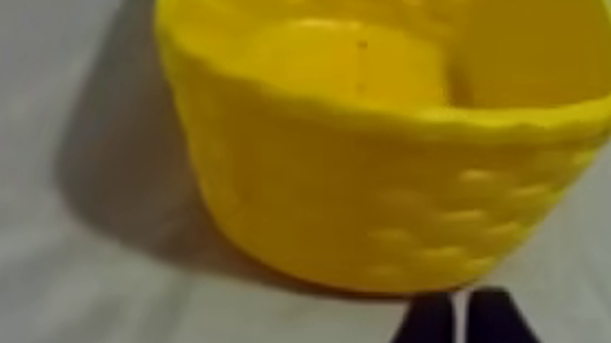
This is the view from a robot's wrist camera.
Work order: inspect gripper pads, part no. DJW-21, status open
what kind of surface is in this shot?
A plain, whitish surface that looks like cloth.
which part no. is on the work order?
DJW-21
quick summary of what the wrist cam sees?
A blurry close-up of a yellow basket with a woven-look texture on a pale surface, with two dark gripper tips at the bottom edge.
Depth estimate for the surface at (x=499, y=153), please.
The depth of the surface at (x=499, y=153) is 29.3cm.
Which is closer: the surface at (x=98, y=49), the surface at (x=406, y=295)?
Of the surface at (x=98, y=49) and the surface at (x=406, y=295), the lower depth value goes to the surface at (x=406, y=295).
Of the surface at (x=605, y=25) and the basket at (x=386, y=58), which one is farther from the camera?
Of the basket at (x=386, y=58) and the surface at (x=605, y=25), the camera is farther from the basket at (x=386, y=58).
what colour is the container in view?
It's yellow.
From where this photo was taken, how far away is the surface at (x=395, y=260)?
The range from the camera to the surface at (x=395, y=260) is 33.8cm.
